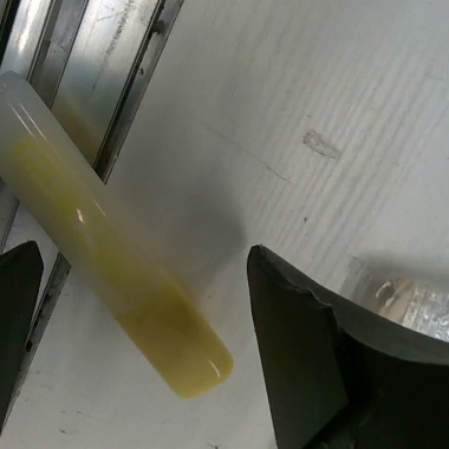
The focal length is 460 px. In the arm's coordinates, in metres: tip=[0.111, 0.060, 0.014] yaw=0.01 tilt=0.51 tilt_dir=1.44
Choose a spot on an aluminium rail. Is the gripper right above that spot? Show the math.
Aluminium rail: at (127, 6)
Spot straight below the gripper: (142, 253)
Offset right in the image ~ -0.004 m
Offset up in the image ~ 0.074 m
Image right, in the arm's axes = (cos(yaw), sin(yaw)) = (cos(0.01), sin(0.01)) = (1.000, 0.010)
Image up, in the arm's axes = (-sin(yaw), cos(yaw)) = (-0.010, 1.000)
Move = offset right * image right + offset up * image up = -0.004 * (1.000, 0.010) + 0.074 * (-0.010, 1.000) = (-0.005, 0.074) m
New position = tip + move = (0.111, 0.060) + (-0.005, 0.074) = (0.106, 0.134) m
Length of the move = sqrt((-0.005)**2 + 0.074**2) = 0.074 m
Lined up (within 0.02 m)? 0.074 >= 0.02, so no
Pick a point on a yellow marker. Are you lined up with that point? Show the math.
Yellow marker: at (97, 230)
Spot straight below the gripper: (142, 253)
Offset right in the image ~ -0.014 m
Offset up in the image ~ 0.013 m
Image right, in the arm's axes = (cos(yaw), sin(yaw)) = (cos(0.01), sin(0.01)) = (1.000, 0.010)
Image up, in the arm's axes = (-sin(yaw), cos(yaw)) = (-0.010, 1.000)
Move = offset right * image right + offset up * image up = -0.014 * (1.000, 0.010) + 0.013 * (-0.010, 1.000) = (-0.014, 0.013) m
New position = tip + move = (0.111, 0.060) + (-0.014, 0.013) = (0.097, 0.073) m
Length of the move = sqrt((-0.014)**2 + 0.013**2) = 0.019 m
Lined up (within 0.02 m)? 0.019 < 0.02, so yes
